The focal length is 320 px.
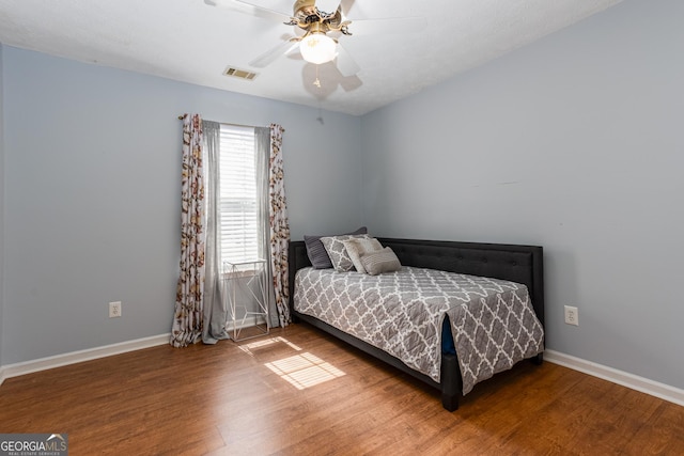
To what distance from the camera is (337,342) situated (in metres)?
2.93

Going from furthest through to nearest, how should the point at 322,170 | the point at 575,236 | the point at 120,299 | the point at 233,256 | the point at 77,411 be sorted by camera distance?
the point at 322,170 → the point at 233,256 → the point at 120,299 → the point at 575,236 → the point at 77,411

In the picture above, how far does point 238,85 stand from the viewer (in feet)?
10.2

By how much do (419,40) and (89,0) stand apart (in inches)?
83.0

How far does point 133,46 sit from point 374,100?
229cm

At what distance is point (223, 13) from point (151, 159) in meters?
1.49

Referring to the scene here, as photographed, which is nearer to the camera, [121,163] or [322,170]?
[121,163]

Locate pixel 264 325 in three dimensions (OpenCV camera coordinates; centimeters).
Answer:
(-83, 104, 341)

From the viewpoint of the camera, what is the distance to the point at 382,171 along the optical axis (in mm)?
3893

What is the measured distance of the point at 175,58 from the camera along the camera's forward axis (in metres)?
2.55

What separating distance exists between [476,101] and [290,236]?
228 centimetres

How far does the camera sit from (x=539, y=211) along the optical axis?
244 centimetres

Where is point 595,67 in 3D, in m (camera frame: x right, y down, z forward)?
(1.70, -1.07, 2.14)

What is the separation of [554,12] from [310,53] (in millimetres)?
1647

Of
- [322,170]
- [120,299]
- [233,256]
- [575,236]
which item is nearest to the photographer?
[575,236]

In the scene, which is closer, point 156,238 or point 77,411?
point 77,411

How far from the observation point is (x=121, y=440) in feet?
5.35

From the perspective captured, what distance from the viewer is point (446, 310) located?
185cm

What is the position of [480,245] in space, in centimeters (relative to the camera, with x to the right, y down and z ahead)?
(118, 15, 272)

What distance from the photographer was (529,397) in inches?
76.3

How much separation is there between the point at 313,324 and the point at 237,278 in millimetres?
902

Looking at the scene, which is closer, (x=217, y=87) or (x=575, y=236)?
(x=575, y=236)

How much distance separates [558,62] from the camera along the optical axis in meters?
2.31
